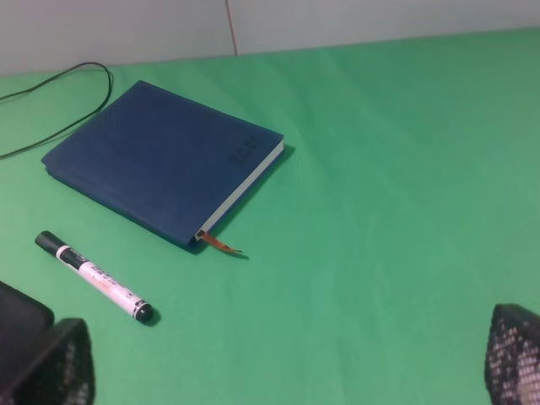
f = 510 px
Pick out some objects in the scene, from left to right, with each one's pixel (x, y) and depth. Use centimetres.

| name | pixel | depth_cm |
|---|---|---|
| black and white marker | [137, 308] | 40.6 |
| dark blue notebook | [172, 164] | 51.3 |

